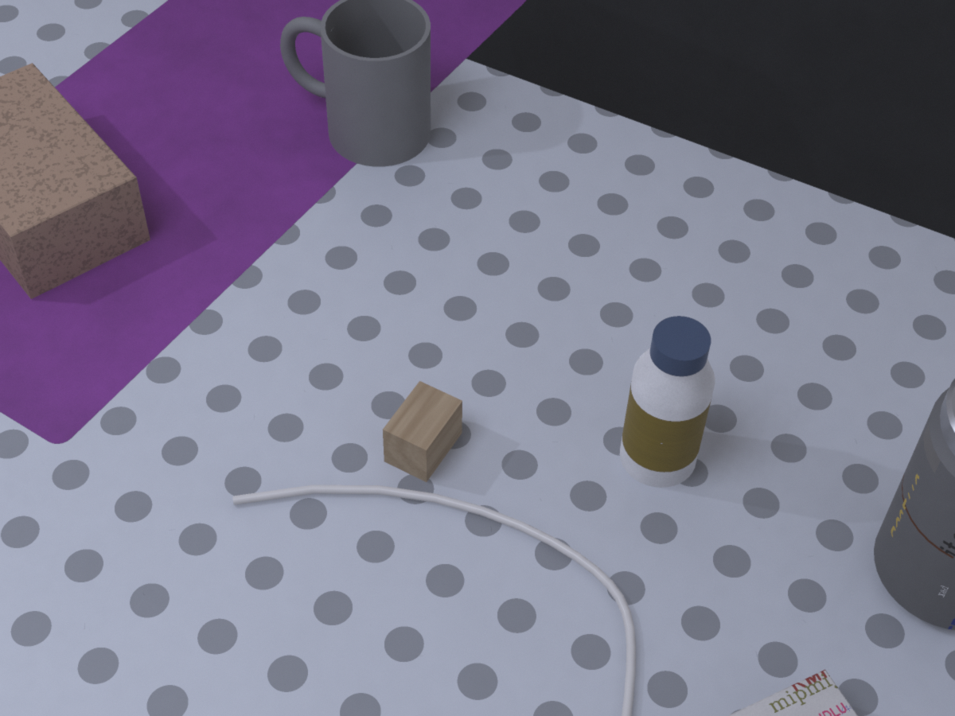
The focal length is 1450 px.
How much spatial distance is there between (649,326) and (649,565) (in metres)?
0.169

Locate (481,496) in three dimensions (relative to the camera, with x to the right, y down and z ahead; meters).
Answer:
(0.002, 0.077, 0.804)

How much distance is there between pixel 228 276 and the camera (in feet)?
2.964

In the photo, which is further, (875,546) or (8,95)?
(8,95)

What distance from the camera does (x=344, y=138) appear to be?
95.9 centimetres

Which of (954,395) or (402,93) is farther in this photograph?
(402,93)

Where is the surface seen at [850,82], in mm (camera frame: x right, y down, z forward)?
(330, -244, 1284)

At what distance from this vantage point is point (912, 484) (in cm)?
71.4

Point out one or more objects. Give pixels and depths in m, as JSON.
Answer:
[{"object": "mug", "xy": [366, 89], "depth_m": 0.918}, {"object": "bottle", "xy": [668, 404], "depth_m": 0.753}]

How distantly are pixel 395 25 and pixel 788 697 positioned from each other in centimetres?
50.6

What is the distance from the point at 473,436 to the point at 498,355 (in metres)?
0.062

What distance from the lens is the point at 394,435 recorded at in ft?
2.597

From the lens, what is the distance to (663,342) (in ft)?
2.431

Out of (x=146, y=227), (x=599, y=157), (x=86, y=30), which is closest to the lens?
(x=146, y=227)

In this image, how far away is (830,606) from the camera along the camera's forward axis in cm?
76.5

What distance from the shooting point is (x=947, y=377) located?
2.838 feet

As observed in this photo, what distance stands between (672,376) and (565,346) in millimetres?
137

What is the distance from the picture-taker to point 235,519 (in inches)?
31.13
